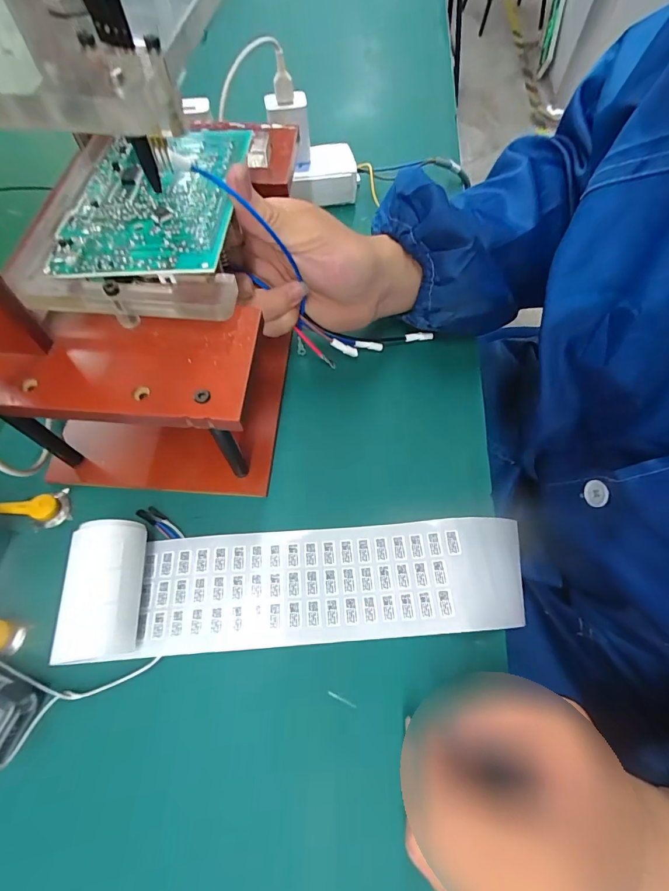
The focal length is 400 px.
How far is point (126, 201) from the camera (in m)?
0.212
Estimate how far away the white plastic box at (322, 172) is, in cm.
39.3
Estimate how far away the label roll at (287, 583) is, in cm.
22.8
